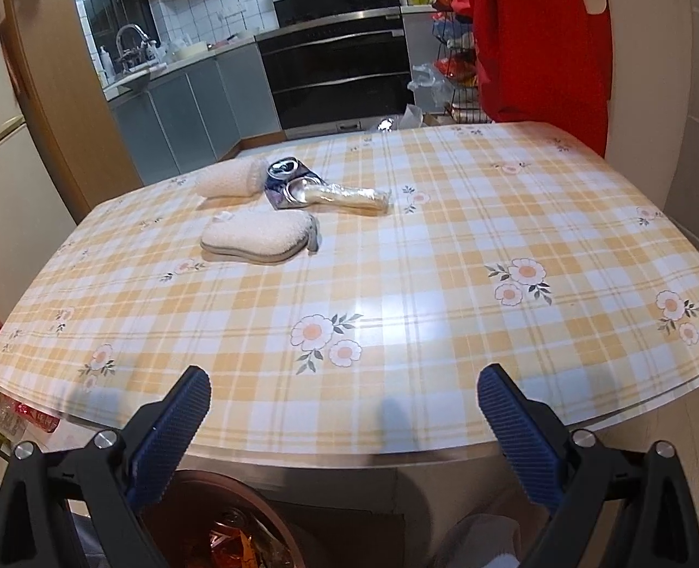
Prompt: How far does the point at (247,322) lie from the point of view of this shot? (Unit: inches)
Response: 12.3 inches

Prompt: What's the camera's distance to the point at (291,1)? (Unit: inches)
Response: 67.6 inches

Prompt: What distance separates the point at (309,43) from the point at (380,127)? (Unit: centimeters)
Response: 86.3 centimeters

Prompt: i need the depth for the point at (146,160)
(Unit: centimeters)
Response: 128.4 centimeters

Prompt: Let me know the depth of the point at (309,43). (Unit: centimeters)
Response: 161.6 centimeters

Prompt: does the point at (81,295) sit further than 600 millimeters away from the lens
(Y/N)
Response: N

